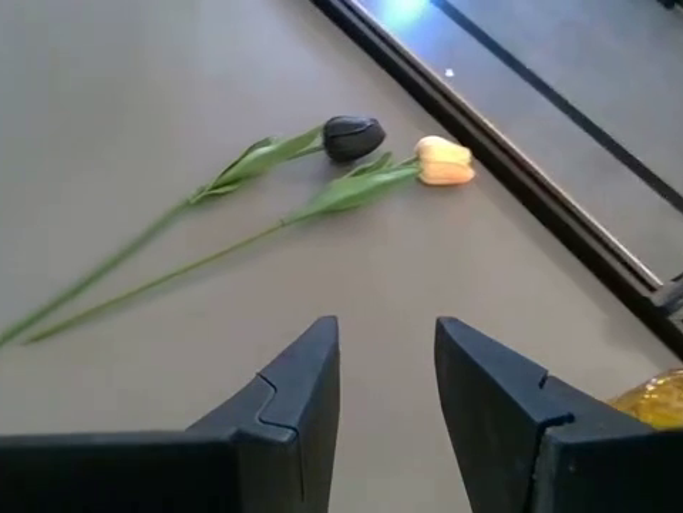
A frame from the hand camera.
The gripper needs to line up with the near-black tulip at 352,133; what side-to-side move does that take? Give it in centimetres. My estimate is 1.2 centimetres left.
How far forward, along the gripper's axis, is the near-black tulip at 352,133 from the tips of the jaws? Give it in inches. 10.1 inches forward.
